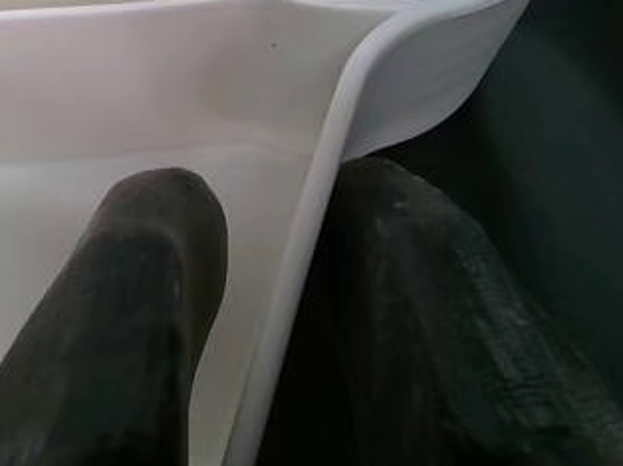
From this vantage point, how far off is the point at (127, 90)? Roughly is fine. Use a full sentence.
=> The camera sees the point at (127, 90) at a depth of 114 mm.
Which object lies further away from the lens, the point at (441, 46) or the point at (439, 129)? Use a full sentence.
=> Between the point at (441, 46) and the point at (439, 129), the more distant from the lens is the point at (439, 129).
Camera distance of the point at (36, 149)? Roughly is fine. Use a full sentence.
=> The range from the camera to the point at (36, 149) is 129 mm.
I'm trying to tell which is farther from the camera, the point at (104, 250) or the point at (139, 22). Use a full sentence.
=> Of the point at (104, 250) and the point at (139, 22), the camera is farther from the point at (139, 22).
